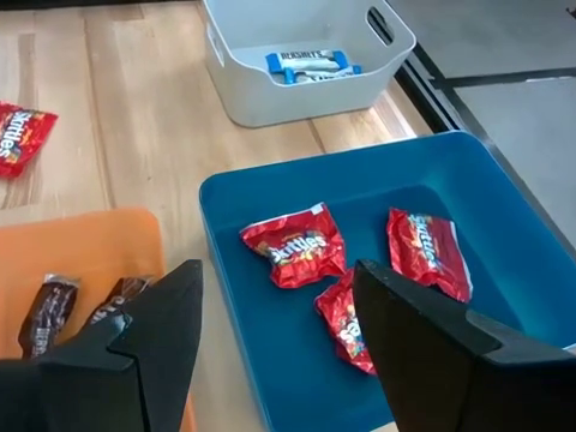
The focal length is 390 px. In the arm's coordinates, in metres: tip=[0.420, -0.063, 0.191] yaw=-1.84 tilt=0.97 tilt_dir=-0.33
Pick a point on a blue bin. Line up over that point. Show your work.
Blue bin: at (436, 174)
Where the gripper would land: (241, 400)
Error right in the picture ≈ 0.182 m
Error up in the picture ≈ 0.200 m
Picture right, in the arm's axes = (cos(yaw), sin(yaw)) = (cos(-1.84), sin(-1.84)) = (-0.266, -0.964)
Picture up, in the arm's axes = (-sin(yaw), cos(yaw)) = (0.964, -0.266)
Move = error right · picture right + error up · picture up = 0.182 · (-0.266, -0.964) + 0.200 · (0.964, -0.266) = (0.144, -0.229) m
Target = tip + move = (0.420, -0.063) + (0.144, -0.229) = (0.564, -0.292) m
Length of the move = √(0.144² + (-0.229)²) = 0.271 m
Already lined up (within 0.02 m)? 0.271 ≥ 0.02, so no
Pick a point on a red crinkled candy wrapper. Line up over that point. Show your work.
Red crinkled candy wrapper: at (297, 239)
Where the gripper would land: (241, 400)
Error right in the picture ≈ 0.041 m
Error up in the picture ≈ 0.119 m
Picture right, in the arm's axes = (cos(yaw), sin(yaw)) = (cos(-1.84), sin(-1.84)) = (-0.266, -0.964)
Picture up, in the arm's axes = (-sin(yaw), cos(yaw)) = (0.964, -0.266)
Move = error right · picture right + error up · picture up = 0.041 · (-0.266, -0.964) + 0.119 · (0.964, -0.266) = (0.104, -0.071) m
Target = tip + move = (0.420, -0.063) + (0.104, -0.071) = (0.524, -0.134) m
Length of the move = √(0.104² + (-0.071)²) = 0.126 m
Already lined up (within 0.02 m)? 0.126 ≥ 0.02, so no
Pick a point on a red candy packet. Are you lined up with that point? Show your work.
Red candy packet: at (4, 139)
Where the gripper would land: (241, 400)
Error right in the picture ≈ -0.218 m
Error up in the picture ≈ 0.203 m
Picture right, in the arm's axes = (cos(yaw), sin(yaw)) = (cos(-1.84), sin(-1.84)) = (-0.266, -0.964)
Picture up, in the arm's axes = (-sin(yaw), cos(yaw)) = (0.964, -0.266)
Move = error right · picture right + error up · picture up = -0.218 · (-0.266, -0.964) + 0.203 · (0.964, -0.266) = (0.254, 0.156) m
Target = tip + move = (0.420, -0.063) + (0.254, 0.156) = (0.674, 0.093) m
Length of the move = √(0.254² + 0.156²) = 0.298 m
Lined up (within 0.02 m)? 0.298 ≥ 0.02, so no
